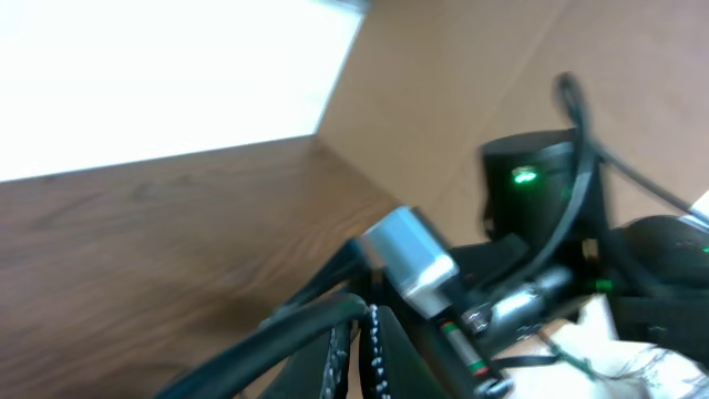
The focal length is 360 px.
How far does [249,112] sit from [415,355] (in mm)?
829

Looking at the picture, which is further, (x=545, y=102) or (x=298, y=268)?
(x=545, y=102)

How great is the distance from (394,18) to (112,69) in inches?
24.36

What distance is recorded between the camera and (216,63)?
675 mm

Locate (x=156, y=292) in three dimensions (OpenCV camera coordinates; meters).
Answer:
(-0.271, 0.124, 0.482)

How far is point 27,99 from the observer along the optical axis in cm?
48.0

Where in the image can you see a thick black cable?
(277, 344)

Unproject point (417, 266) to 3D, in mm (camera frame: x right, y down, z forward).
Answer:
(26, 29, 155)

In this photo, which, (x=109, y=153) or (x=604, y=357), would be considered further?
(x=604, y=357)

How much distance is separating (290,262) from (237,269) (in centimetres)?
9.6

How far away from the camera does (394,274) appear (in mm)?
161

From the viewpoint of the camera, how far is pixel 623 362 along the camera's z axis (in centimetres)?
232.5

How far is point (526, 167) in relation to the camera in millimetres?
198

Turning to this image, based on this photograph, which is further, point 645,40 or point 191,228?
point 645,40

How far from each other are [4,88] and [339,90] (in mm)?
697

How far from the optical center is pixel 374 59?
92.5cm

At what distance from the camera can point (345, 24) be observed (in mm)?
896

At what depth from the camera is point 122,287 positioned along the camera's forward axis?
0.468m
